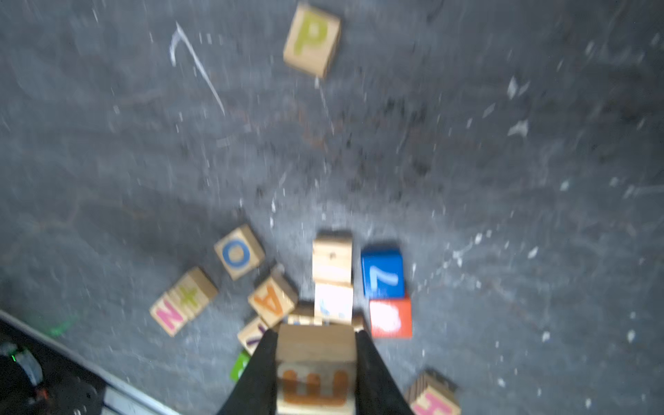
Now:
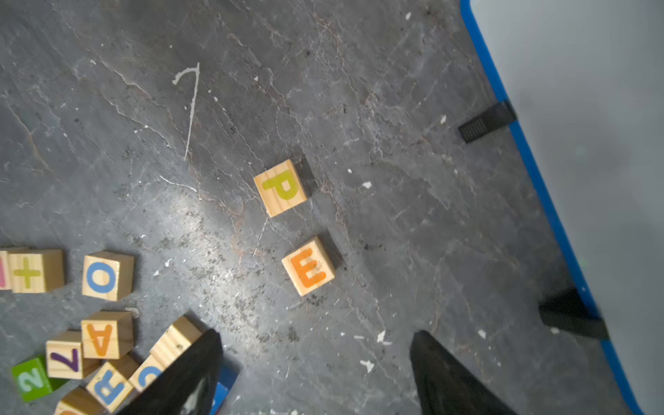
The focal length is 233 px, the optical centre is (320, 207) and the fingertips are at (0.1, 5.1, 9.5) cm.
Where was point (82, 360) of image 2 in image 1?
[269, 328]
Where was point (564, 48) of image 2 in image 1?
out of view
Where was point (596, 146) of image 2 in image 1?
out of view
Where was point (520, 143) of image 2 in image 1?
out of view
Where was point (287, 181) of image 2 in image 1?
[312, 25]
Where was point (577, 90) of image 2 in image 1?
out of view
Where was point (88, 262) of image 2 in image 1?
[219, 250]
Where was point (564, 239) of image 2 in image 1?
out of view
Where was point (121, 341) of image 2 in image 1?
[286, 292]
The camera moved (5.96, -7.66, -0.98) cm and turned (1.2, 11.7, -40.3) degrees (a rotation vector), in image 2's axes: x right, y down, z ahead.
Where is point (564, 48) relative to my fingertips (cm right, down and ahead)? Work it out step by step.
Match in image 1: out of view, so can't triangulate
Depth by eye ~ 11.5 cm
Right of the camera ~ 12.2 cm
Down from the camera ~ -7.3 cm
From the fingertips = (right, down, depth) - fingertips = (12.2, -7.3, 11.5) - (0.1, 5.1, 9.5) = (12.1, -12.4, 2.0) cm
If I closed now, would that point be between the fingertips? no
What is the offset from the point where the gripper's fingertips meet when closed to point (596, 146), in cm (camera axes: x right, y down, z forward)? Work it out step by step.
Match in image 1: out of view, so can't triangulate
Depth by eye ~ 11.9 cm
Right of the camera ~ 14.2 cm
Down from the camera ~ -2.9 cm
From the fingertips = (right, down, depth) - fingertips = (14.2, -2.9, 11.9) - (0.1, 5.1, 9.5) = (14.1, -8.0, 2.4) cm
If I closed now, would that point be between the fingertips? no
